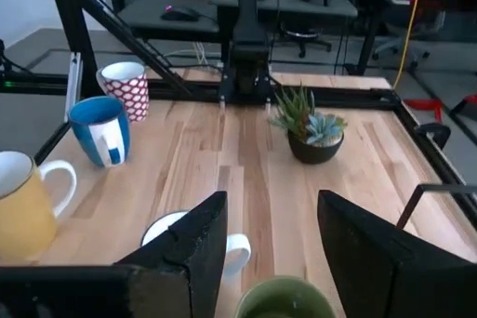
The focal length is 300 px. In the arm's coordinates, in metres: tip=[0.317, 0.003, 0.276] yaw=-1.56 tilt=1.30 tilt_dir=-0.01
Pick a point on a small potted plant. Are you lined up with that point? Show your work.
Small potted plant: pixel (313, 128)
Where the gripper would land if it went straight down: below the image
Gap right in the image ≈ 0.114 m
Gap up in the image ≈ 0.351 m
Image right, in the arm's axes = (cos(yaw), sin(yaw)) = (cos(-1.56), sin(-1.56)) = (0.011, -1.000)
Image up, in the arm's axes = (-sin(yaw), cos(yaw)) = (1.000, 0.011)
Move = gap right × image right + gap up × image up = 0.114 × (0.011, -1.000) + 0.351 × (1.000, 0.011) = (0.352, -0.110) m
Goal = tip + move = (0.317, 0.003) + (0.352, -0.110) = (0.669, -0.107) m
Length of the move = √(0.352² + (-0.110)²) = 0.369 m
Lined up (within 0.02 m)? 0.369 ≥ 0.02, so no
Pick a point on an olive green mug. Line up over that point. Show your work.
Olive green mug: pixel (284, 298)
Where the gripper would land if it went straight down: below the image
Gap right in the image ≈ 0.045 m
Gap up in the image ≈ 0.086 m
Image right, in the arm's axes = (cos(yaw), sin(yaw)) = (cos(-1.56), sin(-1.56)) = (0.011, -1.000)
Image up, in the arm's axes = (-sin(yaw), cos(yaw)) = (1.000, 0.011)
Move = gap right × image right + gap up × image up = 0.045 × (0.011, -1.000) + 0.086 × (1.000, 0.011) = (0.086, -0.044) m
Goal = tip + move = (0.317, 0.003) + (0.086, -0.044) = (0.403, -0.041) m
Length of the move = √(0.086² + (-0.044)²) = 0.097 m
Lined up before moving (within 0.02 m)? 0.097 ≥ 0.02, so no
